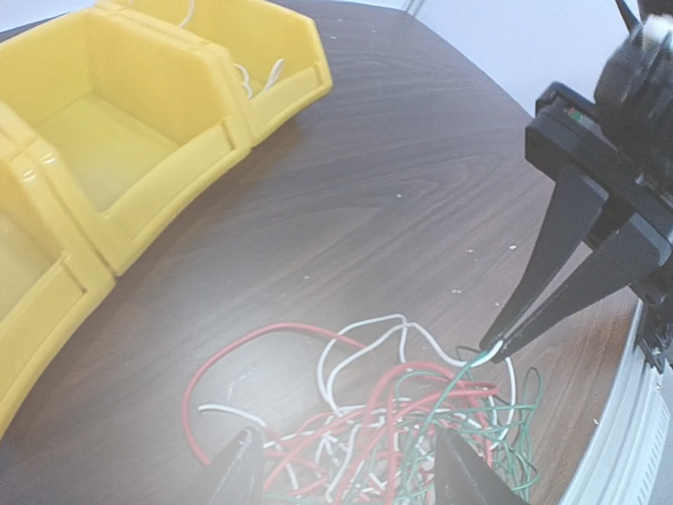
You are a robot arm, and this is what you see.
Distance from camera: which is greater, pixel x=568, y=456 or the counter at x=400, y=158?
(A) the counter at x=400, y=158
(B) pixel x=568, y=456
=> A
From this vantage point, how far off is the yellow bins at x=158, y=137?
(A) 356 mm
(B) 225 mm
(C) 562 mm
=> B
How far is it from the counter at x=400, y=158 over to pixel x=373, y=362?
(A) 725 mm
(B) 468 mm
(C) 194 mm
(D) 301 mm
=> C
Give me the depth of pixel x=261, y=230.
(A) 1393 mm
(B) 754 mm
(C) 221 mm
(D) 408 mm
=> C
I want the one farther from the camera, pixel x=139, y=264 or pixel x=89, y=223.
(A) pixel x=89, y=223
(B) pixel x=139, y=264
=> B
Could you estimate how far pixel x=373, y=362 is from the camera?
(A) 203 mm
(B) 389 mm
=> A
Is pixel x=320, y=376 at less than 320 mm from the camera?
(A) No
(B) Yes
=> B
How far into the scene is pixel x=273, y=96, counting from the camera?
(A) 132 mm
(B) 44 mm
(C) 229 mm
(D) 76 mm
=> C
